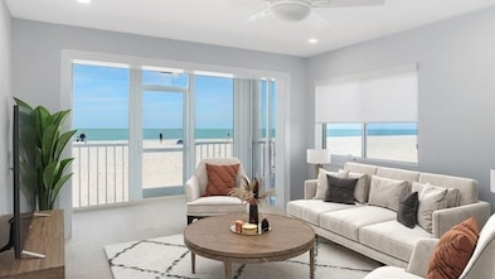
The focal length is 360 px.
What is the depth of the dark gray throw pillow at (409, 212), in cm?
343.8
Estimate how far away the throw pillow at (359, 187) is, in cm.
429.7
